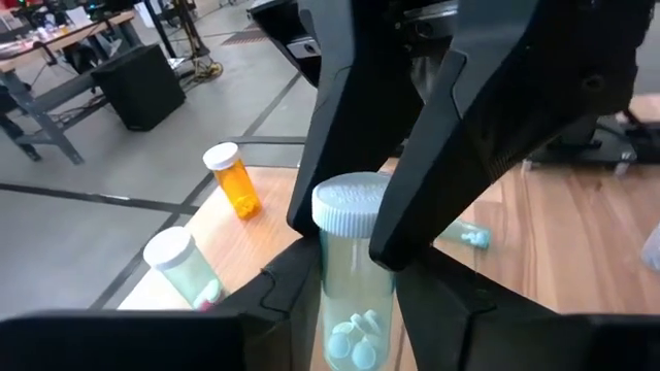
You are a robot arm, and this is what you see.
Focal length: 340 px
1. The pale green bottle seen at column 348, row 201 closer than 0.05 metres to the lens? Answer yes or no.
no
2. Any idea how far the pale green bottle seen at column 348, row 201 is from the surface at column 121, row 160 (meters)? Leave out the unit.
3.11
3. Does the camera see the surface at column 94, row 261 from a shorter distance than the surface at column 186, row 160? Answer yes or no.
yes
